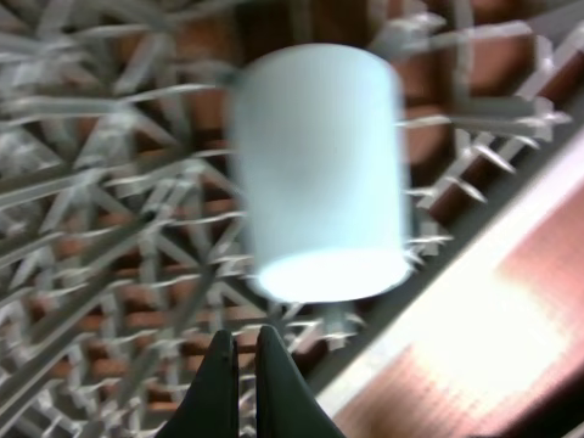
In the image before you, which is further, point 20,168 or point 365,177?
point 20,168

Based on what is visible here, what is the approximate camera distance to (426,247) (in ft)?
0.753

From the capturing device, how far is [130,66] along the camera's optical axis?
0.702 feet

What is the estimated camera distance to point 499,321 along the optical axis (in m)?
0.259

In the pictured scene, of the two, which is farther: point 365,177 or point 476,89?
point 476,89

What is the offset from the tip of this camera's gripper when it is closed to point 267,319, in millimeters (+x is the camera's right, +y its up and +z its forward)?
(-6, -29, 155)

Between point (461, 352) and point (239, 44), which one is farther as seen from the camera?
point (461, 352)

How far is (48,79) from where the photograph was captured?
21.8cm

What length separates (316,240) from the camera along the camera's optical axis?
130mm

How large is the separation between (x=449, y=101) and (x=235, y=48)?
0.118 meters

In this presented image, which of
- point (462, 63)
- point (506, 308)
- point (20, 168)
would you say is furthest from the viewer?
point (506, 308)

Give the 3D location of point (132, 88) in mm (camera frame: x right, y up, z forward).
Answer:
(-91, 74, 215)

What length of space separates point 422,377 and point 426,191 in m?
0.133

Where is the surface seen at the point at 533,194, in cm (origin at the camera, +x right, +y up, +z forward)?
(11.8, 1.2, 20.7)

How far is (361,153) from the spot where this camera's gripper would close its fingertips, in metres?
0.077

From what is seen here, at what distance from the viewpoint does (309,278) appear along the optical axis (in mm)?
139

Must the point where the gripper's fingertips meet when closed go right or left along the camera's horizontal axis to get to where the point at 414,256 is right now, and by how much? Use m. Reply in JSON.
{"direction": "right", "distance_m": 0.078}

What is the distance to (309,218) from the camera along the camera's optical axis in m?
0.131

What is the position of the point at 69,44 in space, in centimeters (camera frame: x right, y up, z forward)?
(-12.6, 10.0, 21.1)

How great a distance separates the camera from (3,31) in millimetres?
179

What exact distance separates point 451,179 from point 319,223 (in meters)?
0.120

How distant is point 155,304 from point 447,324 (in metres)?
0.190

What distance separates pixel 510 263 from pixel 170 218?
205 mm

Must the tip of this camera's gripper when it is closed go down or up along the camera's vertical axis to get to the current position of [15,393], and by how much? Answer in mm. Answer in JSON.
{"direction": "down", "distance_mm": 69}

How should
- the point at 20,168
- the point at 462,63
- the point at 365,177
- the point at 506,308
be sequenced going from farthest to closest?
1. the point at 506,308
2. the point at 20,168
3. the point at 462,63
4. the point at 365,177

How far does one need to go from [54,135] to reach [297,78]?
0.565ft

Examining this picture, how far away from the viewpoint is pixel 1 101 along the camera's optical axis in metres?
0.222
